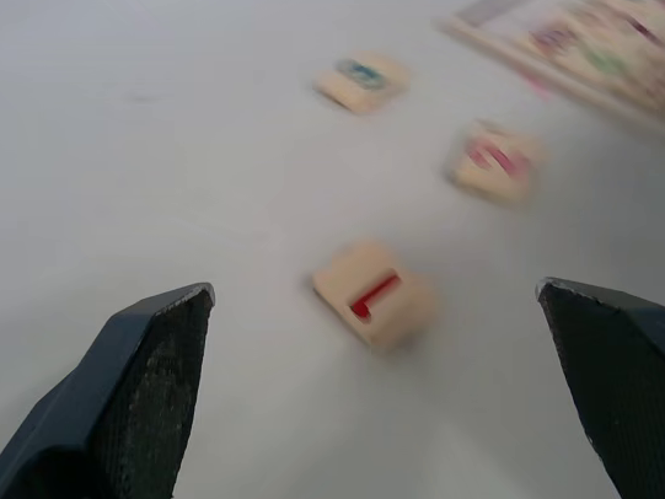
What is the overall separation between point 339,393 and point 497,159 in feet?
0.364

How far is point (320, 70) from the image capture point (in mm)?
222

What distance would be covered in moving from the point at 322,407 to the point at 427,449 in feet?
0.095

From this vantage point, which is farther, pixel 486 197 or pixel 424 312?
pixel 486 197

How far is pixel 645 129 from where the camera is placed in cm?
20.1

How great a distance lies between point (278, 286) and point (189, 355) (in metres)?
0.066

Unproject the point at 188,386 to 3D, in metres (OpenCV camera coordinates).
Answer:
(-0.026, 0.025, 0.088)

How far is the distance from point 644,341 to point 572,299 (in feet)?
0.069

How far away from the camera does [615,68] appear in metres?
0.219

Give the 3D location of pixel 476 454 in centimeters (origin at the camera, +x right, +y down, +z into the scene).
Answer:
(3.5, 5.0, 11.9)

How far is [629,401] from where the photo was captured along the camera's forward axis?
2.90 inches

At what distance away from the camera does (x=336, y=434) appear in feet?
0.412

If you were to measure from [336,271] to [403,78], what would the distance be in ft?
0.362

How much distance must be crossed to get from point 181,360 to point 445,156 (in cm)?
13.9

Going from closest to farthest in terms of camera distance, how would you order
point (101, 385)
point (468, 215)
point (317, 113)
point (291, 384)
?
point (101, 385) < point (291, 384) < point (468, 215) < point (317, 113)

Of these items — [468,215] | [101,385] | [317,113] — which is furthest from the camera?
[317,113]

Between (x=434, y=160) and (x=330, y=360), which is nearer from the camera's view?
(x=330, y=360)

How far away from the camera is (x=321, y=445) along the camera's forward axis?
0.403 ft

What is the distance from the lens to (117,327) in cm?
7.2

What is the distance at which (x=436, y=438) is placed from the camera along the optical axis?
0.125m

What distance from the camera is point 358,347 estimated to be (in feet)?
0.468

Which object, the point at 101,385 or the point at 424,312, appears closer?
the point at 101,385

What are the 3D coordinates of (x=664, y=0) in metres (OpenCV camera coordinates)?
(0.177, -0.132, 0.253)
